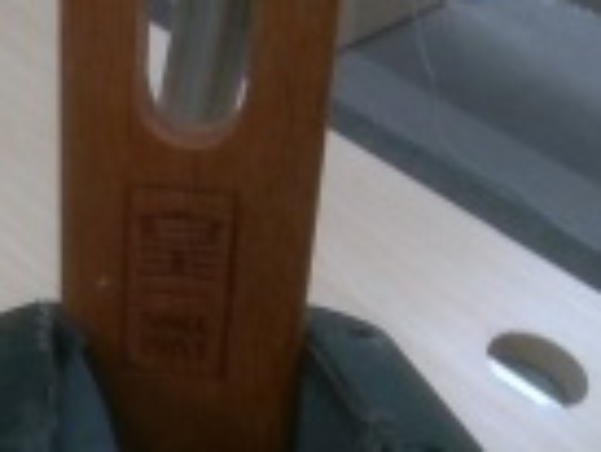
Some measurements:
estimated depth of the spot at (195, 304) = 9 cm
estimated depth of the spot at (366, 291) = 51 cm
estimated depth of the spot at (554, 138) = 204 cm
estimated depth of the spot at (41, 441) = 7 cm
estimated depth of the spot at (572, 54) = 235 cm
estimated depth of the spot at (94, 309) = 9 cm
